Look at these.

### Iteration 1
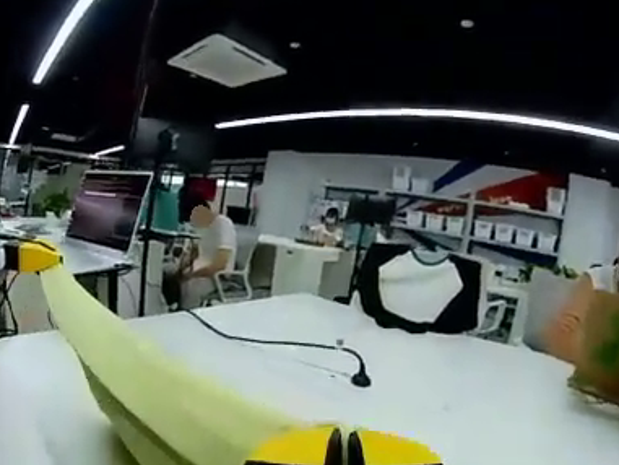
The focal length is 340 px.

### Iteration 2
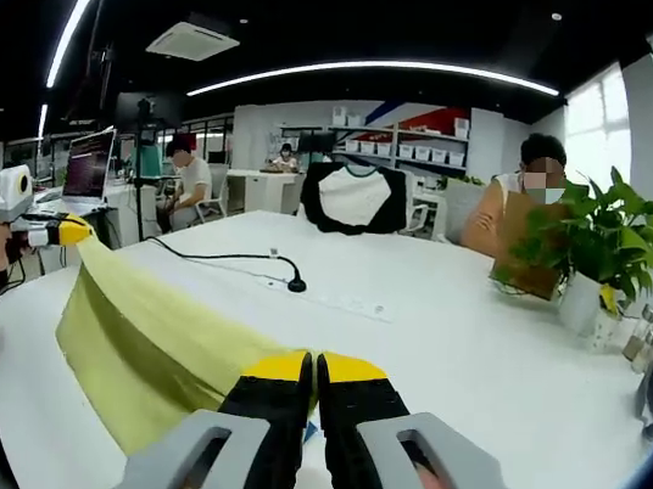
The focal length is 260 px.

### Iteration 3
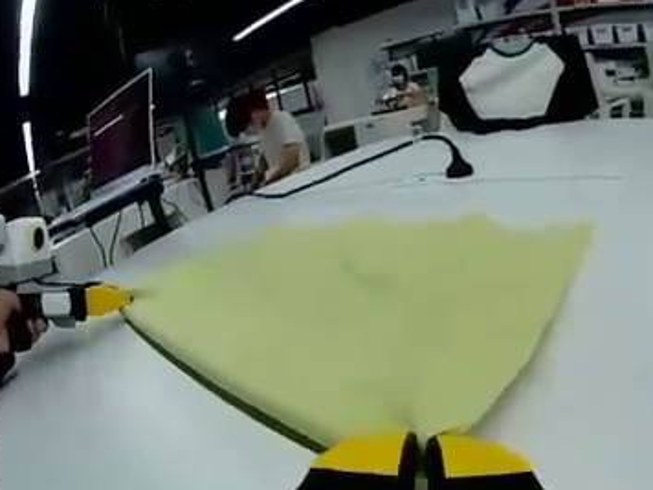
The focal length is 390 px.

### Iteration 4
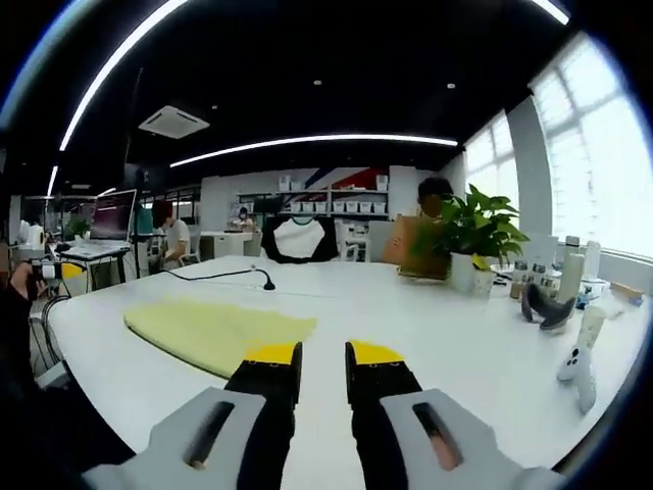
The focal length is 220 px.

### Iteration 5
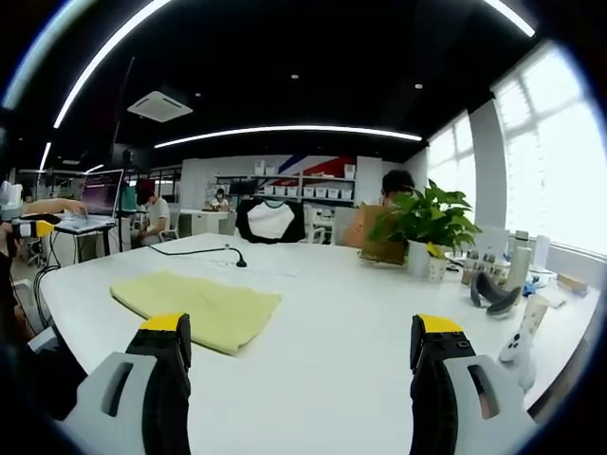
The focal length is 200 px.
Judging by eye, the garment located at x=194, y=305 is 35.3 cm from the camera.
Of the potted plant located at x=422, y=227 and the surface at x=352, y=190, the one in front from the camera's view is the potted plant located at x=422, y=227.
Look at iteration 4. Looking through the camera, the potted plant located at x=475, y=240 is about 54.3 cm away.
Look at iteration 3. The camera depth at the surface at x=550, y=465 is 9.5 cm.
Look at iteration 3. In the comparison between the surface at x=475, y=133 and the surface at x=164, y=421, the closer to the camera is the surface at x=164, y=421.
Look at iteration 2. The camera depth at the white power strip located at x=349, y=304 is 46.9 cm.
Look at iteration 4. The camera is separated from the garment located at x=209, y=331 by 34.6 cm.
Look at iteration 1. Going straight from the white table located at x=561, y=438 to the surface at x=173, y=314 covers 91.0 cm.
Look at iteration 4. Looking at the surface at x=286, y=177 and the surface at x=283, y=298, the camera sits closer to the surface at x=283, y=298.
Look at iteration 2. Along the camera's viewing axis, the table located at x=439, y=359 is 32.6 cm out.
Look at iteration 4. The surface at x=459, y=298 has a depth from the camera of 54.5 cm.
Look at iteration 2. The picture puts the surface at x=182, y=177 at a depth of 211.1 cm.
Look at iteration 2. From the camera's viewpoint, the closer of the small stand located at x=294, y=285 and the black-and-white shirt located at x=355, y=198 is the small stand.
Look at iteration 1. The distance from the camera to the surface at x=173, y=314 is 83.2 cm.
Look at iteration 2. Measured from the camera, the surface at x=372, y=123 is 484.7 cm away.
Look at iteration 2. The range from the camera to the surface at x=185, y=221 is 205.2 cm.
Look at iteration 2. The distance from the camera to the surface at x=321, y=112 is 512.2 cm.
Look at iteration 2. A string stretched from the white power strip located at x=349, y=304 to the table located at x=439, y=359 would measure 19.9 cm.
